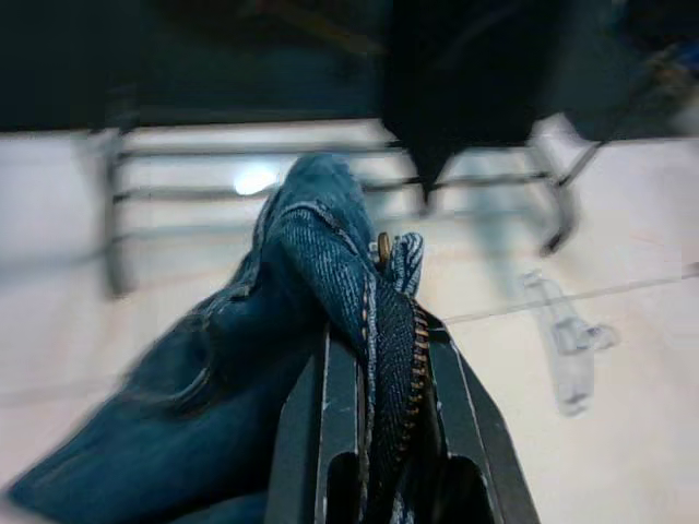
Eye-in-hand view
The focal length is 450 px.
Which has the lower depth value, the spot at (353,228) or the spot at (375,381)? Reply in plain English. The spot at (375,381), by the look of it.
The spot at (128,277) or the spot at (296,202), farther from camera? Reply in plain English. Looks like the spot at (128,277).
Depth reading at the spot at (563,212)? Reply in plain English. About 111.0cm from the camera.
